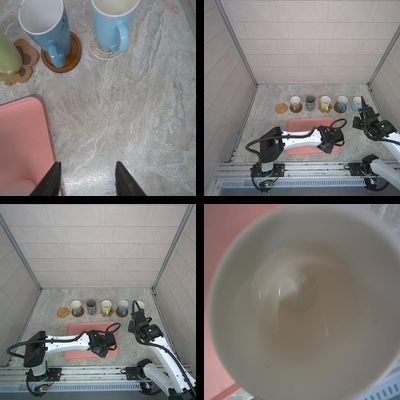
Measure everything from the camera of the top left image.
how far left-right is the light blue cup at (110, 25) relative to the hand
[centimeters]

It's 4.7 cm to the right.

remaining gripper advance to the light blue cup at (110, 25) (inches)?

6.6 in in the pointing direction.

